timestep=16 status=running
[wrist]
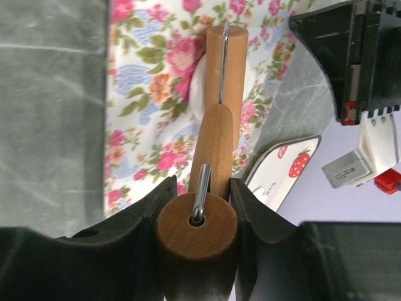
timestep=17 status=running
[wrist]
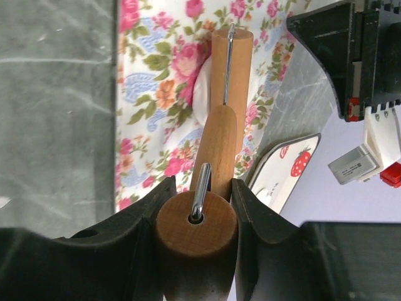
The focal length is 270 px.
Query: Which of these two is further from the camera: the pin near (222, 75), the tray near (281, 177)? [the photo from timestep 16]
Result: the tray
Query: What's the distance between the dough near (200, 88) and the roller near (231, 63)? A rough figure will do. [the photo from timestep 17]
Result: about 41 millimetres
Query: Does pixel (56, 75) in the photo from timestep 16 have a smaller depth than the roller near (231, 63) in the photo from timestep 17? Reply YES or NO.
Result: YES
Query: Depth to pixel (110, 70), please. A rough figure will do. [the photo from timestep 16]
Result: about 180 millimetres
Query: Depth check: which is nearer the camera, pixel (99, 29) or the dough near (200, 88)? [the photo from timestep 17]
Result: pixel (99, 29)
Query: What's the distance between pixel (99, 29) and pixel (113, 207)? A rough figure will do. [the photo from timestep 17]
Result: about 154 millimetres
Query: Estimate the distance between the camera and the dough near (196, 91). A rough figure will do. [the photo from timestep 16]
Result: about 236 millimetres
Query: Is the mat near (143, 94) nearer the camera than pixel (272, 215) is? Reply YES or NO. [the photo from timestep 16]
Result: NO
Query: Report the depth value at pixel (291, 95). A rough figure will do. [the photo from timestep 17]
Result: about 401 millimetres
